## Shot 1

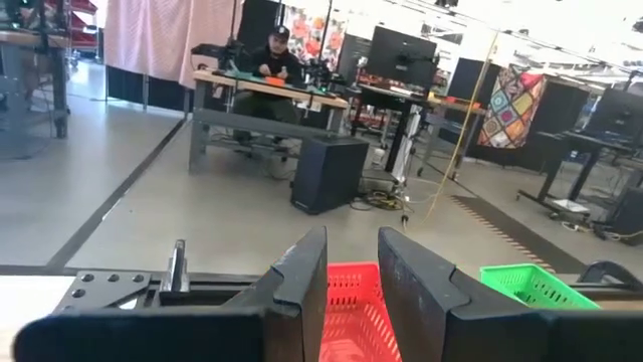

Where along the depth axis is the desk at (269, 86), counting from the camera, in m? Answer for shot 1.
It's 2.30 metres away.
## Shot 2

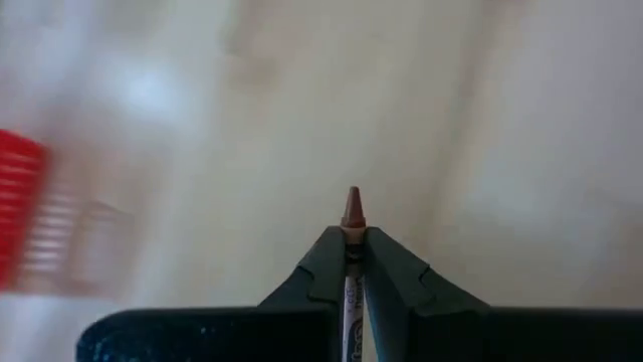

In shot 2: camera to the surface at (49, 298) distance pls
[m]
It's 0.18 metres away.
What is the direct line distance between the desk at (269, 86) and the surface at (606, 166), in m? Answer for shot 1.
Around 4.59 metres.
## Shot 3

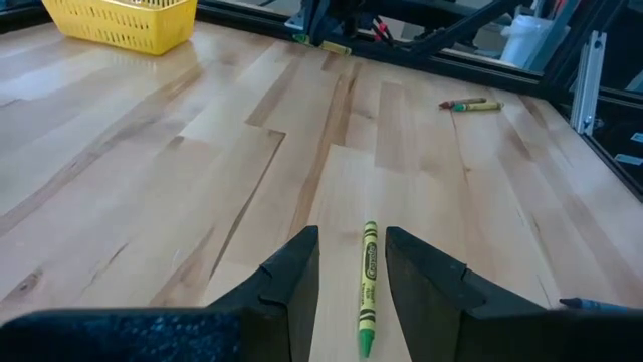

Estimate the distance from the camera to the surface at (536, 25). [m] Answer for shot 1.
That's 4.60 metres.
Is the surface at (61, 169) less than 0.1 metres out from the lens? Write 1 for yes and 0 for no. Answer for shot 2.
0
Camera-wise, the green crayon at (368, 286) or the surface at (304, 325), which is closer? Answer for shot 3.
Going with the surface at (304, 325).
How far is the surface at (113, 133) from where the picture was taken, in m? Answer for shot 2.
Looks like 0.18 metres.
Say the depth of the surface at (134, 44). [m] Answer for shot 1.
It's 3.52 metres away.
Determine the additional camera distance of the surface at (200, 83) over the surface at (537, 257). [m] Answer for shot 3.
I'd say 0.12 metres.
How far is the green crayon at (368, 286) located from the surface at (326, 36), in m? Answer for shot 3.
Roughly 0.44 metres in a straight line.
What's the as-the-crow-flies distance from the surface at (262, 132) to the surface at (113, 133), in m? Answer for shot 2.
That's roughly 0.09 metres.
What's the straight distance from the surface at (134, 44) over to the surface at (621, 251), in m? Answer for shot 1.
Around 5.42 metres, point to point.
